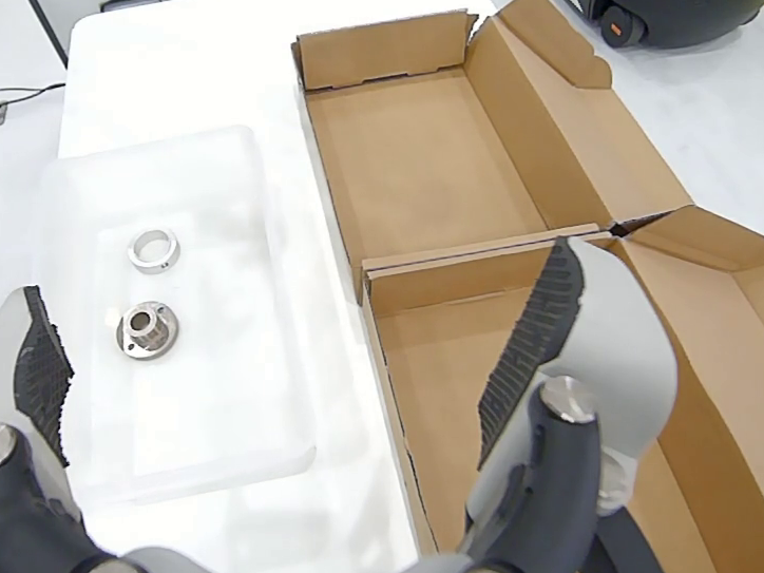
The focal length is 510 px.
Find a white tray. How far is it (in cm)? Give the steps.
Pixel: (208, 416)
Opposite edges: (134, 147), (199, 491)
Size in the image = √((199 - 134)² + (491 - 147)²) = 350 px
Real size ≈ 31.3 cm
Depth = focal length × real size / size in the image = 510 × 31.3 / 350 = 45.6 cm
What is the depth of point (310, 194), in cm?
54.0
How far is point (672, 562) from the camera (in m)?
0.342
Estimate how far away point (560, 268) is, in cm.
9.6
